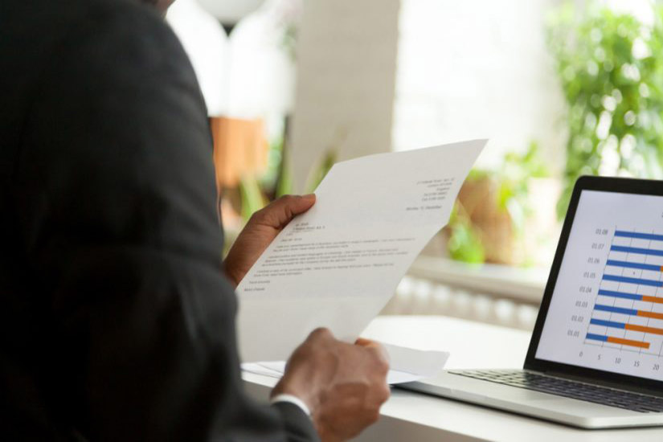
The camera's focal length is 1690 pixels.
Can u tell how long the white paper document at column 348, row 248 is
=> about 0.30 meters
